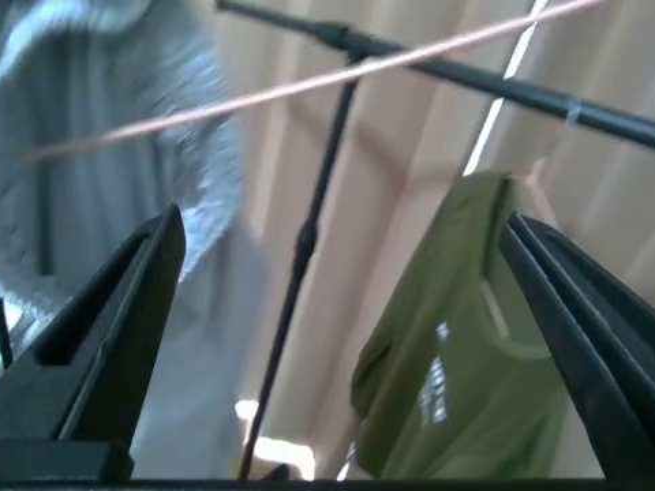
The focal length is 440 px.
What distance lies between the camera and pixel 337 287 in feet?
3.142

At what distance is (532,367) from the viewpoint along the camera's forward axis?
36.5 centimetres

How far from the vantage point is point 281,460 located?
1156mm

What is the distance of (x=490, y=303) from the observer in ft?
1.603

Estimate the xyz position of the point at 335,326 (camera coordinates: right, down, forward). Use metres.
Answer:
(0.017, 0.185, 1.012)

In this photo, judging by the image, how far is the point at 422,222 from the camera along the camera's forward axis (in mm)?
819

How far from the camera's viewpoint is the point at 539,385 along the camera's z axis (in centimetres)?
35.3

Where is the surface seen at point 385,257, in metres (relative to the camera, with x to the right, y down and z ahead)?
(0.117, 0.024, 0.908)

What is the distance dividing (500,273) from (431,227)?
20.3cm

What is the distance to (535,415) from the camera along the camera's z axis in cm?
35.0

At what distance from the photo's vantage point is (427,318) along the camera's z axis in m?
0.620

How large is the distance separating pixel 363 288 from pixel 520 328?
0.558 meters

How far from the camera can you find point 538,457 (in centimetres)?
34.6

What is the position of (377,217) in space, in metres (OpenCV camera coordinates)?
(0.096, -0.054, 0.869)
